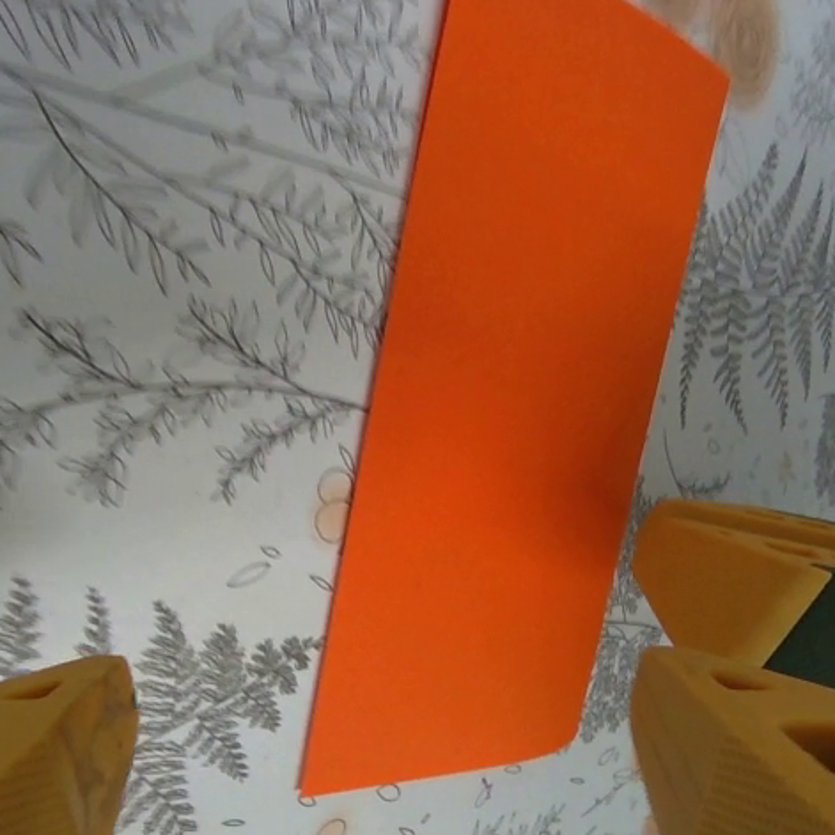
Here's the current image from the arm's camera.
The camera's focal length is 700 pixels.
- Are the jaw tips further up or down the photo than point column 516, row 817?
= up
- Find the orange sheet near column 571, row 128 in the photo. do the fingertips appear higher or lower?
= lower
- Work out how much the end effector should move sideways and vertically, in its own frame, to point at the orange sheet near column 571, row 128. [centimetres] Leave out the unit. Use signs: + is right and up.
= [5, 6]
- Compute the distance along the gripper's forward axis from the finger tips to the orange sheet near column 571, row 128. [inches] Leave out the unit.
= 5
